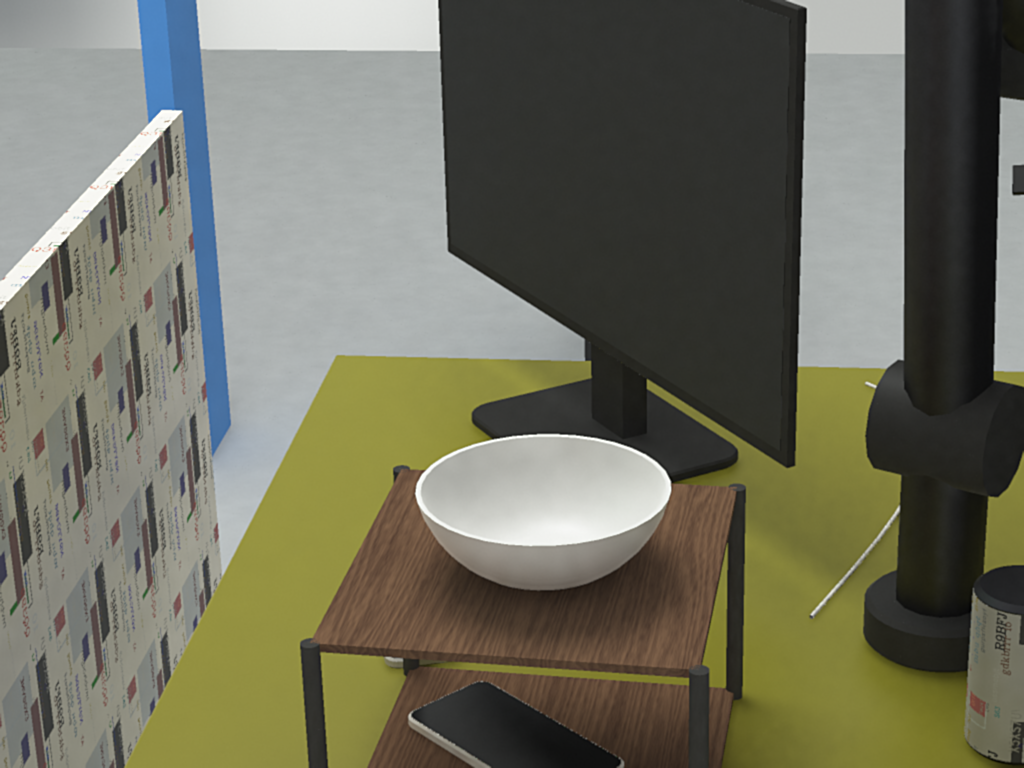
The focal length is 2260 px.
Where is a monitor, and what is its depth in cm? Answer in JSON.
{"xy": [637, 209], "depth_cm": 187.5}
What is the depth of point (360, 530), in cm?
187.6
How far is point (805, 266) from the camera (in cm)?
445.6
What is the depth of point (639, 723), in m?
1.576
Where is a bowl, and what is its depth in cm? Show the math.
Pixel: (543, 508)
Opposite edges: (421, 512), (663, 512)
Size in pixels = 663 - 421 = 242 px
Physical size ≈ 15.0 cm
Distance from the camera = focal length · physical size / size in pixels = 2260 · 15.0 / 242 = 140.1 cm
